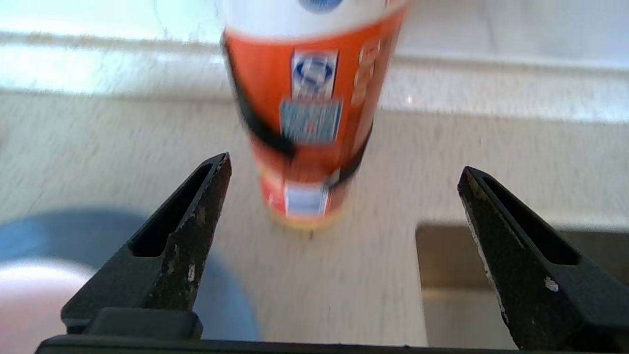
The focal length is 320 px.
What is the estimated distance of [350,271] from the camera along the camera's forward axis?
212 mm

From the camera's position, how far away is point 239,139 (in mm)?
255

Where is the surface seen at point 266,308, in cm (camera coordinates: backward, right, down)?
(-19.6, -3.0, 7.8)

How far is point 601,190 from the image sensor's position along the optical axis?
0.822ft

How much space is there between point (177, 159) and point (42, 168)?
9.3 centimetres

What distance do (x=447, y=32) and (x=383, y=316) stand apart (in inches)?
8.19

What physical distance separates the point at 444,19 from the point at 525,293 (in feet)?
0.690

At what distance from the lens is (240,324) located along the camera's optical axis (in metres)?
0.186

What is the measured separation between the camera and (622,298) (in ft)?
0.228

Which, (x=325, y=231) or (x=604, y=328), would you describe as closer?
(x=604, y=328)

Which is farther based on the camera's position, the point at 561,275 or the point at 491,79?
the point at 491,79

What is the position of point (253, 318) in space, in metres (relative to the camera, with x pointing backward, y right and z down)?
(-0.189, -0.036, 0.081)

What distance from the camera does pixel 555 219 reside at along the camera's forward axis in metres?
0.237

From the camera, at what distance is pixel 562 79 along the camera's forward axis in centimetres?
26.5

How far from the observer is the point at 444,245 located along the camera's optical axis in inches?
8.90

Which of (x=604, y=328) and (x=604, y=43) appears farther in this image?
(x=604, y=43)

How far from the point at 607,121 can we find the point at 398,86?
0.194 metres

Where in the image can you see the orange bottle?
(309, 123)
